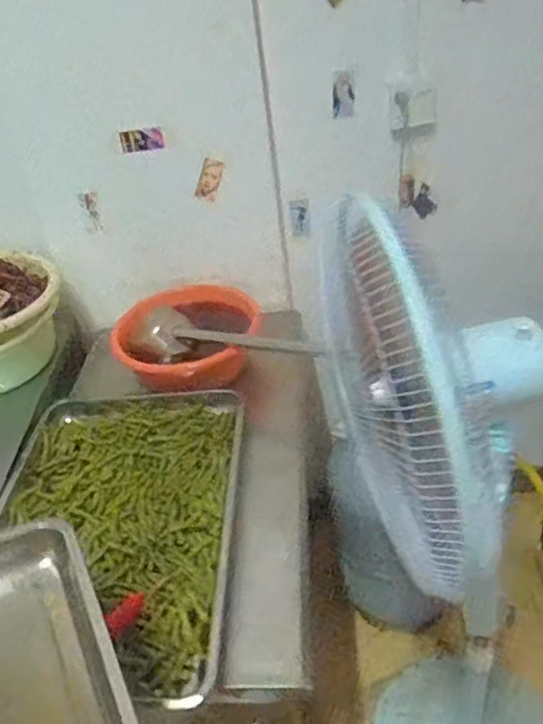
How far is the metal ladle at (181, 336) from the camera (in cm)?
120.6
